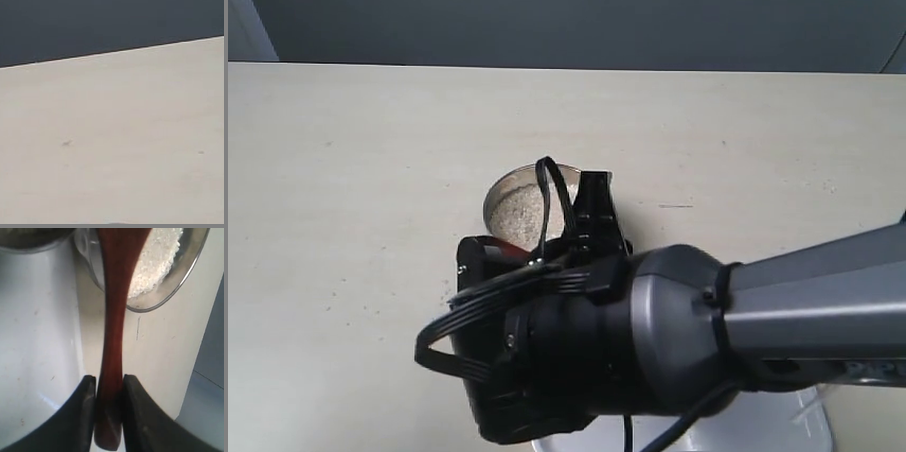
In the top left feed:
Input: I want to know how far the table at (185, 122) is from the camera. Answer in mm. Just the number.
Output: 542
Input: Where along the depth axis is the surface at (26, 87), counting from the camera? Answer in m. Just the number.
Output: 0.657
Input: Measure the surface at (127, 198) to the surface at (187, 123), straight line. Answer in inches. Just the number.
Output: 4.9
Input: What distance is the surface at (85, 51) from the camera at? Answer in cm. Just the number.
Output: 102.2
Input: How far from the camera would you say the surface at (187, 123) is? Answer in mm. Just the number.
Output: 539
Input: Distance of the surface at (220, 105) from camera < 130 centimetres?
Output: Yep.
